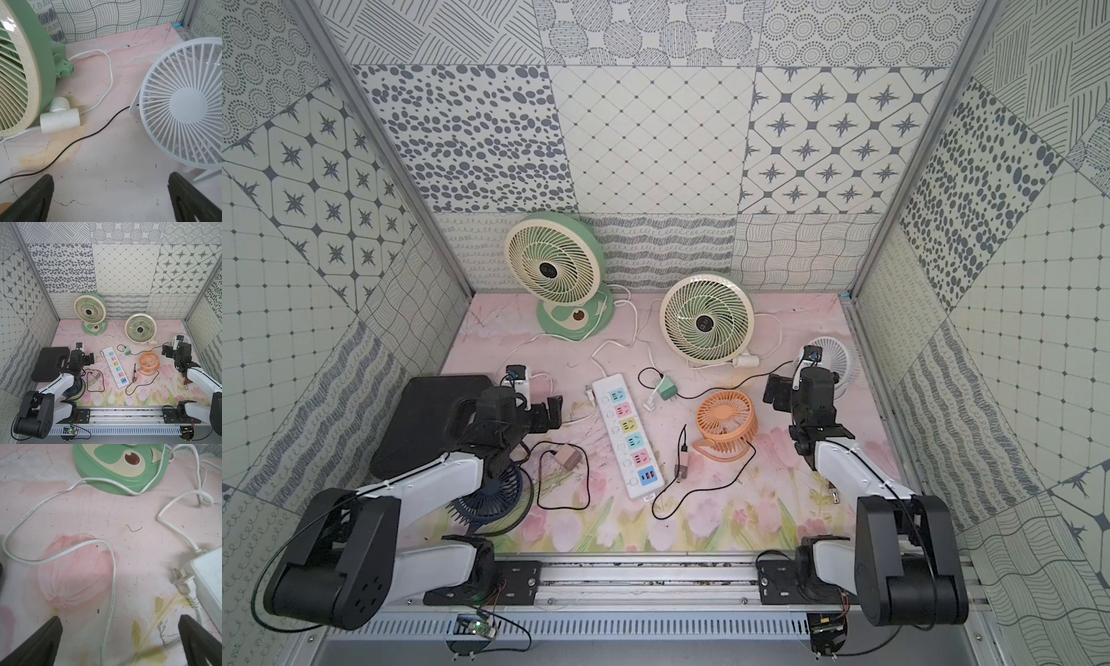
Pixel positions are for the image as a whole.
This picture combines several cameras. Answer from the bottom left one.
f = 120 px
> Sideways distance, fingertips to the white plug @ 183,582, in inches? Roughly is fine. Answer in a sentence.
The horizontal offset in the image from the tool tip to the white plug @ 183,582 is 3 inches right.
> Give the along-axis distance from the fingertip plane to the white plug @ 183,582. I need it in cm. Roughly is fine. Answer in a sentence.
Looking down the gripper's axis, the fingertips are behind the white plug @ 183,582 by 7 centimetres.
